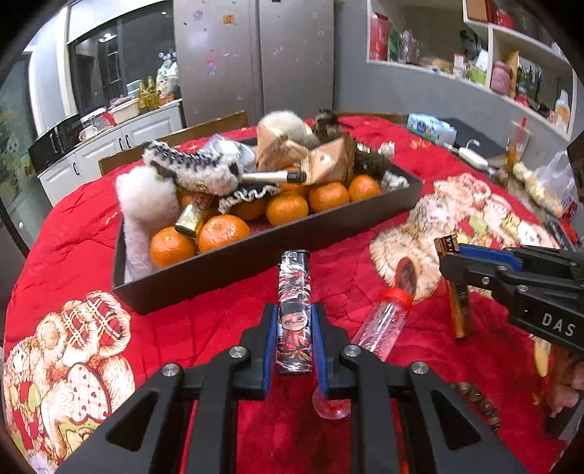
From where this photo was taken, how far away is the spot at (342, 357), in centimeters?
Around 7.6 centimeters.
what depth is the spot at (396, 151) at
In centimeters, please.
36.4 centimeters or so.
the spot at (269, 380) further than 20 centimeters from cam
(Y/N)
N
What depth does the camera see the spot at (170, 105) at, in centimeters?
About 109.3 centimeters from the camera.
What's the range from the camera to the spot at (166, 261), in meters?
It's 0.150 meters away.
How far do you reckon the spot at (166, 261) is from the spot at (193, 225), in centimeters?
Around 3.5 centimeters, point to point.
